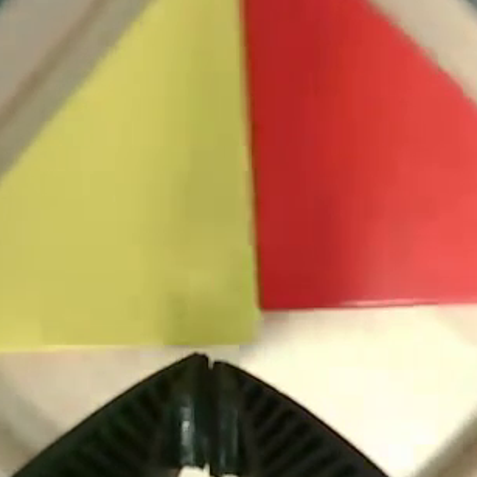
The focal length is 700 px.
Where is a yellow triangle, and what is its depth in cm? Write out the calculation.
Location: (112, 238)
Endpoints: (42, 131), (257, 312)
Size in pixels = √((257 - 42)² + (312 - 131)²) = 281 px
Physical size ≈ 4.6 cm
Depth = focal length · physical size / size in pixels = 700 · 4.6 / 281 = 11.5 cm
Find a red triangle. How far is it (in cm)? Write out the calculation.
Location: (396, 198)
Endpoints: (259, 281), (452, 81)
Size in pixels = √((452 - 259)² + (281 - 81)²) = 278 px
Physical size ≈ 4.4 cm
Depth = focal length · physical size / size in pixels = 700 · 4.4 / 278 = 11.1 cm
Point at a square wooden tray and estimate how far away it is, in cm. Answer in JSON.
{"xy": [468, 400], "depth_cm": 12.7}
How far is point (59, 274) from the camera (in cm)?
11.6
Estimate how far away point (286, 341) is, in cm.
12.6
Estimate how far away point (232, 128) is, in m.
0.111
